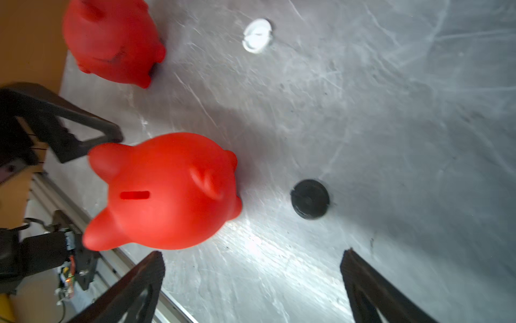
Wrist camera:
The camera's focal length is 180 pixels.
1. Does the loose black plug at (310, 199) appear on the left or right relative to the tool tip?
Right.
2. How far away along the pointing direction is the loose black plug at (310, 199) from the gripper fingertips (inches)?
Around 2.9 inches forward.
